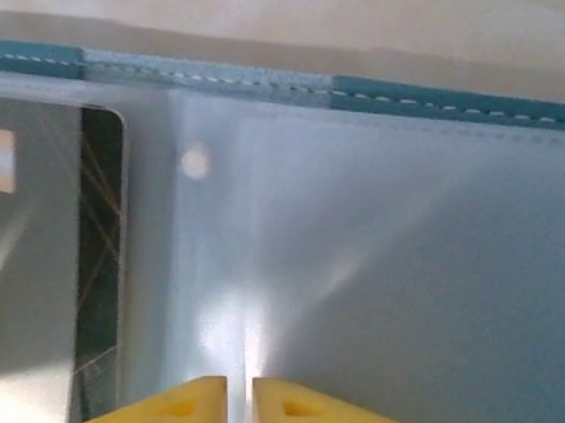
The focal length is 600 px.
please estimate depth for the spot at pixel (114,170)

Estimated at 0.100 m.

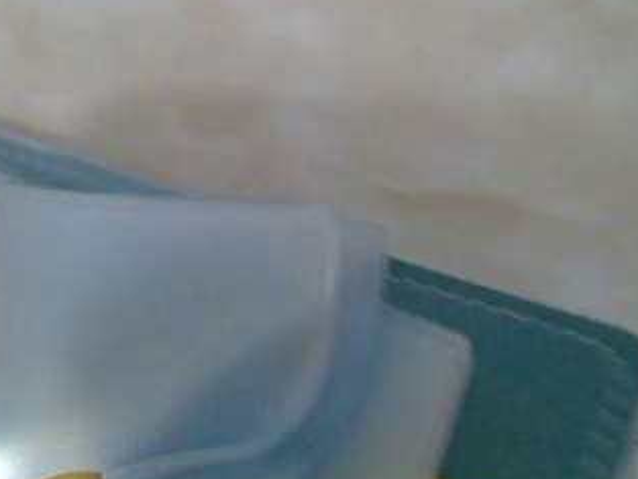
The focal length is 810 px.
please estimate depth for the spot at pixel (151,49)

Estimated at 0.115 m.

